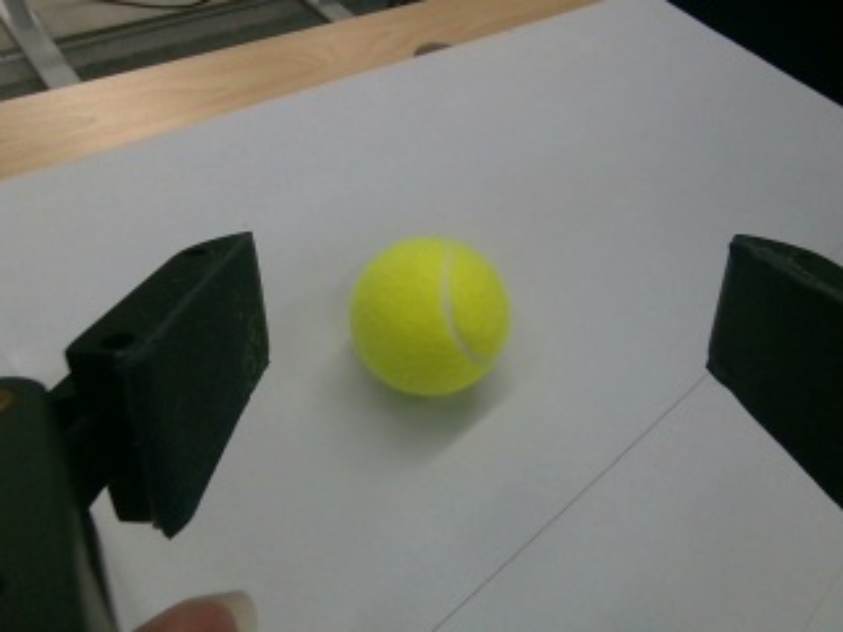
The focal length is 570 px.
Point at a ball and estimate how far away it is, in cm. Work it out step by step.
Position in the image: (428, 317)
Opposite edges: (351, 317), (509, 317)
Span in the image = 509 - 351 = 158 px
Physical span ≈ 6.3 cm
Distance = focal length × physical span / span in the image = 570 × 6.3 / 158 = 22.7 cm
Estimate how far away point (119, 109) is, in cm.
37.2
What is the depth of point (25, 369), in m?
0.233
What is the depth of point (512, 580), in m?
0.214
